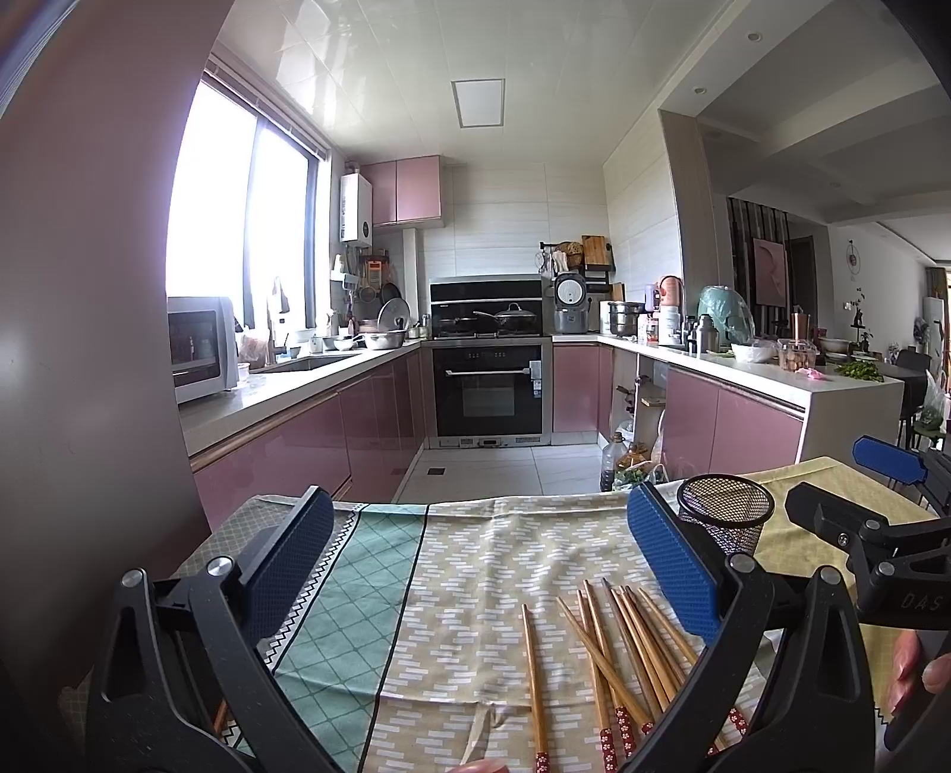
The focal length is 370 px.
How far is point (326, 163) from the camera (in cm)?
210.4
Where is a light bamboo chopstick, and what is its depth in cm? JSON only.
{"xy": [605, 669], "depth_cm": 18.6}
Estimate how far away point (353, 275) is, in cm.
251.0
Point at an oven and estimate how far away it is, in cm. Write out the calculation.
Position in the image: (490, 387)
Endpoints: (429, 393), (550, 391)
Size in pixels = √((550 - 429)² + (393 - 391)²) = 121 px
True size ≈ 86.2 cm
Distance = focal length × true size / size in pixels = 370 × 86.2 / 121 = 263.6 cm
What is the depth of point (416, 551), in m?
0.357
